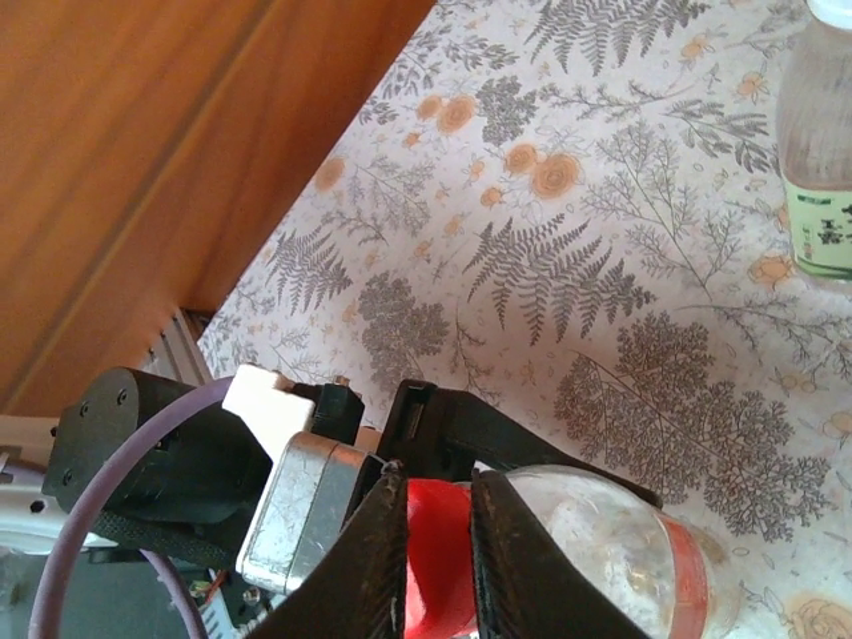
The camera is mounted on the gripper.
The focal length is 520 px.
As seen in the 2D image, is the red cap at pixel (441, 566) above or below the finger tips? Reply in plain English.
In the 2D image, the red cap at pixel (441, 566) is below the finger tips.
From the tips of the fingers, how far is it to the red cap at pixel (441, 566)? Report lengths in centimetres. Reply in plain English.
Measured at the fingertips, my distance to the red cap at pixel (441, 566) is 1.4 centimetres.
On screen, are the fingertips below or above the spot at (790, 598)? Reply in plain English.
The fingertips appear above the spot at (790, 598) in the photo.
